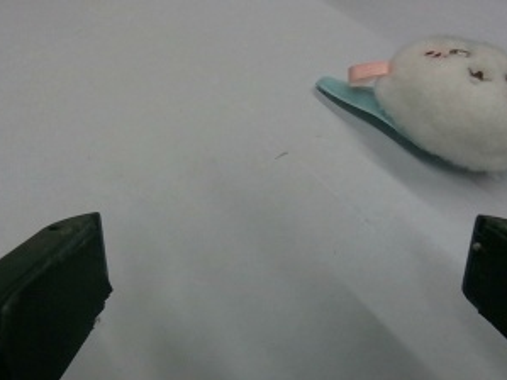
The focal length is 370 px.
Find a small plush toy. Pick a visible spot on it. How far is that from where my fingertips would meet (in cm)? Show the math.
Where the fingertips would meet: at (282, 224), depth ~ 11.2 cm
Small plush toy: at (456, 97), depth ~ 12.5 cm
Ahead = object depth - fingertip depth = 12.5 - 11.2 = 1.3 cm
Right of the fingertips ~ 6.0 cm
Down from the fingertips ~ -4.3 cm
Straight-line distance = sqrt(ahead**2 + right**2 + down**2) = sqrt(1.3**2 + 6.0**2 + (-4.3)**2) = 7.5 cm
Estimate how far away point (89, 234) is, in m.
0.078
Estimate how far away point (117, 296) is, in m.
0.117
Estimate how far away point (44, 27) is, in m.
0.185
